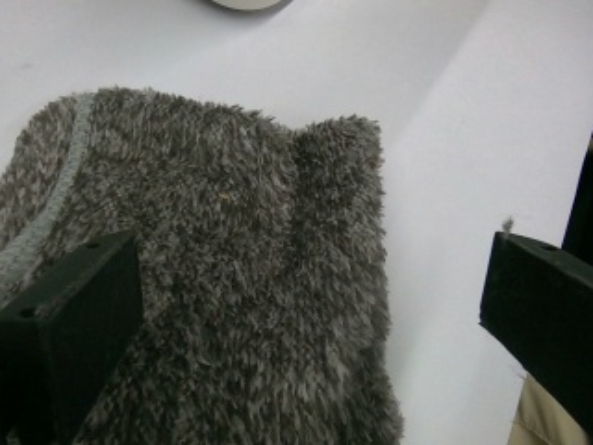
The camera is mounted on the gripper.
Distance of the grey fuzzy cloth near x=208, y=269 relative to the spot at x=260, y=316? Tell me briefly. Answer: From the spot at x=260, y=316 to the grey fuzzy cloth near x=208, y=269 it is 2.1 cm.
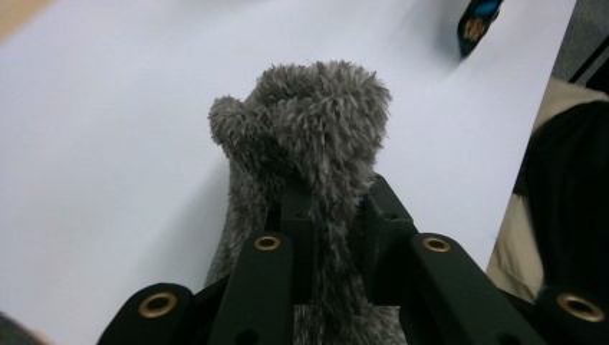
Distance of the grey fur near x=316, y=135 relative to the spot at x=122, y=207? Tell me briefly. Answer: From the spot at x=122, y=207 to the grey fur near x=316, y=135 it is 24.2 cm.
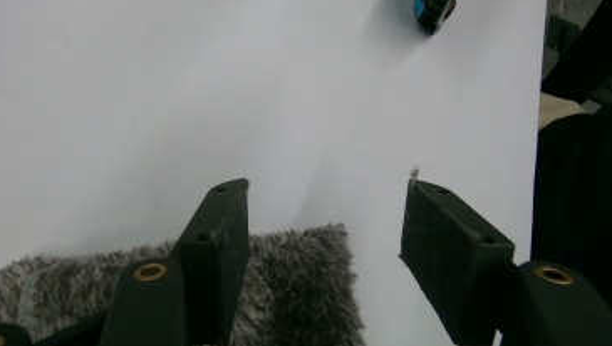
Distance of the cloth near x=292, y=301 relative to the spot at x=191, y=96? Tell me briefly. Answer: From the spot at x=191, y=96 to the cloth near x=292, y=301 it is 12.0 cm.
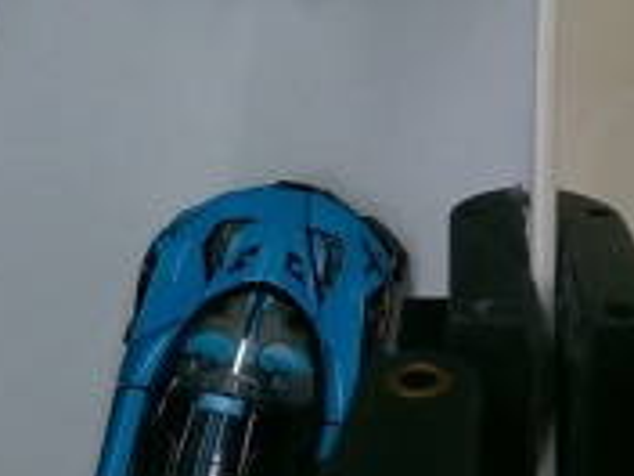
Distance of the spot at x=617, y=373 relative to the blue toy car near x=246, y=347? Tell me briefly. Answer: From the blue toy car near x=246, y=347 to the spot at x=617, y=373 it is 14.6 cm.
